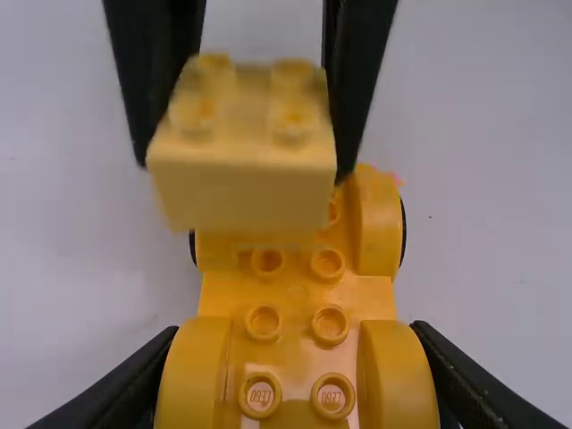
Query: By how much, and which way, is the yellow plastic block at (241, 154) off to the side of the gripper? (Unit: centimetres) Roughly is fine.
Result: left by 1 centimeter
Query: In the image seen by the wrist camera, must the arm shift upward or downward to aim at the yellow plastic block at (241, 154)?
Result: up
